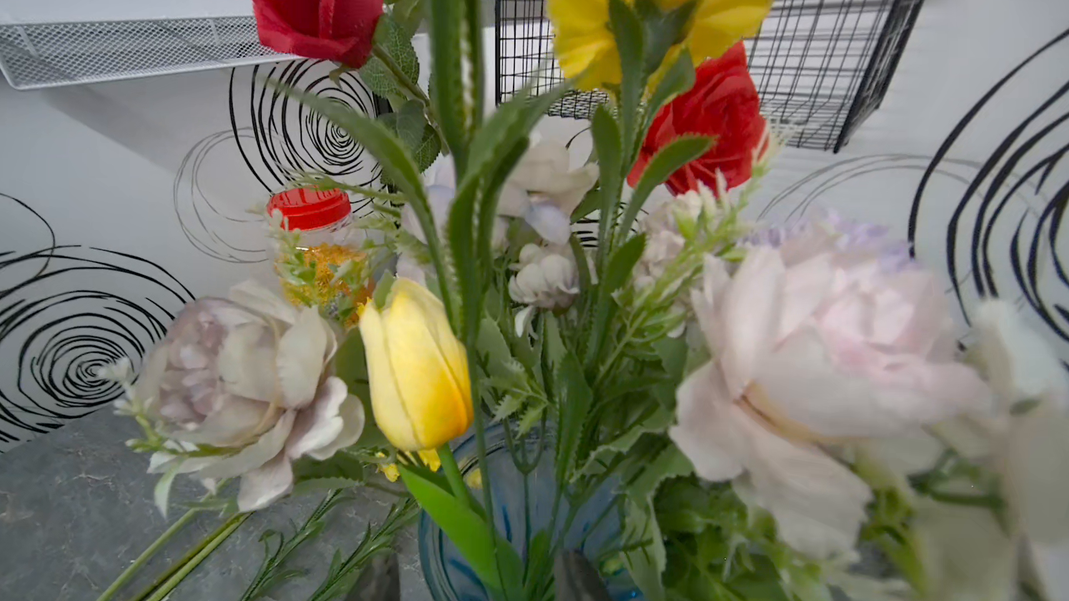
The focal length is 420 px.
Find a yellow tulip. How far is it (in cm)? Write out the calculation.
Location: (418, 366)
Endpoints: (368, 371), (466, 355)
Size in pixels = √((466 - 368)² + (371 - 355)²) = 99 px
Physical size ≈ 2.6 cm
Distance = focal length × physical size / size in pixels = 420 × 2.6 / 99 = 11.0 cm
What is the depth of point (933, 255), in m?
0.364
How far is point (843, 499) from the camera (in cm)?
8.3
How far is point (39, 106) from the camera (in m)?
0.480
